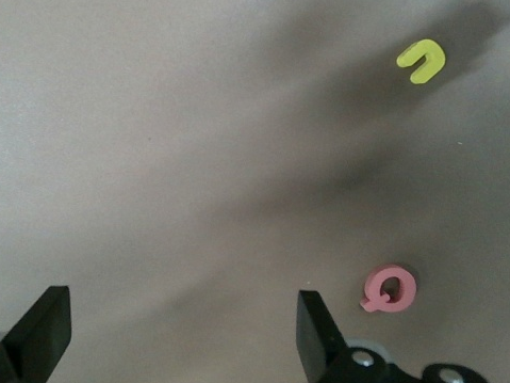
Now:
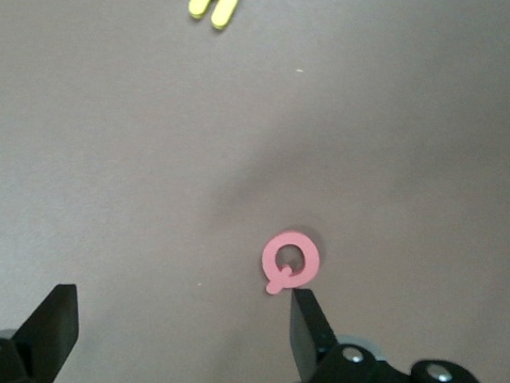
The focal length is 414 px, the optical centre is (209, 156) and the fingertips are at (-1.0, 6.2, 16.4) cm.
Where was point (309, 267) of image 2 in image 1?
[406, 297]
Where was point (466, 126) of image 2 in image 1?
out of view
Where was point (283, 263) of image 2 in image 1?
[383, 291]
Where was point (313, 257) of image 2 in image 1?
[411, 290]
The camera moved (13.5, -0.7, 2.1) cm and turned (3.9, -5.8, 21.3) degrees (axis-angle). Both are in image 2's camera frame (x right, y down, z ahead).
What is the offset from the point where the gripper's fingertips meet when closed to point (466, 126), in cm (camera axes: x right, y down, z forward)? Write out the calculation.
Match in image 1: out of view, so can't triangulate
Estimated depth ~ 23.2 cm
Right of the camera ~ 14.6 cm
Down from the camera ~ -1.7 cm
Offset = (right, down, depth) - fingertips = (14.6, -1.7, 23.2) - (-1.0, 6.2, 16.4) = (15.6, -7.9, 6.8) cm
Is that point where the fingertips would close? no
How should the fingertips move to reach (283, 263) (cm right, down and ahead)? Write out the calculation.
Match in image 1: (383, 291)
Lens distortion: small
Without the rotation = (383, 291) rotated by (-3.9, 5.8, -21.3) degrees = (484, 244)
Disparity in x = 484 - 283 = 201 px
Pixels from centre = 484 - 209 = 275 px
Depth = (focal length * move right - pixels from centre * move ahead) / disparity = (414 * 13.5 - 275 * 2.1) / 201 = (5589 - 577.5) / 201 = 5011.5 / 201 = 24.9 cm
Right of the camera = (x - centre x) * depth / focal length = (283 - 209) * 24.9 / 414 = 4.5 cm
Down from the camera = (y - centre y) * depth / focal length = (263 - 156) * 24.9 / 414 = 6.4 cm
Offset = (right, down, depth) - fingertips = (4.5, 6.4, 24.9) - (-1.0, 6.2, 16.4) = (5.5, 0.2, 8.5) cm
Is that point where the fingertips would close? no
